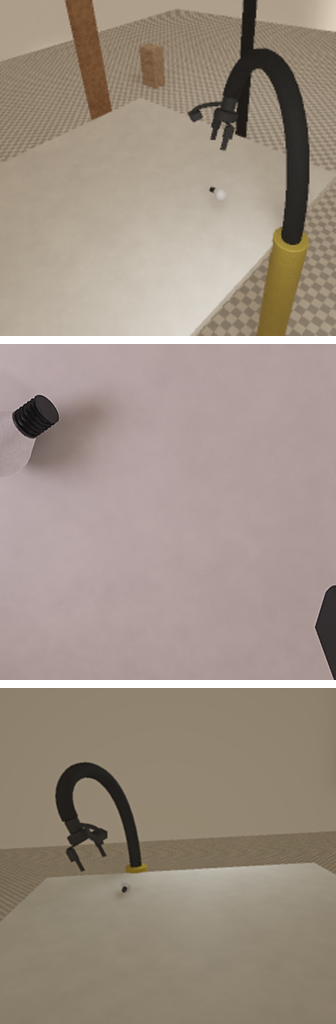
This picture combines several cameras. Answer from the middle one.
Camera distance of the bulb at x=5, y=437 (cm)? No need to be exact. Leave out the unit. 20
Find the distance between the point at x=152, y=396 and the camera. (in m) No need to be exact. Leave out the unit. 0.21
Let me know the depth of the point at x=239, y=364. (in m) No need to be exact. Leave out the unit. 0.20
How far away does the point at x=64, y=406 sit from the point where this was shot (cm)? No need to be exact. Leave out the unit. 22
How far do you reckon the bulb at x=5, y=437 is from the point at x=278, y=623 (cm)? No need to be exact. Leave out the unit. 19
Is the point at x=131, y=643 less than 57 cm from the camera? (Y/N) Y
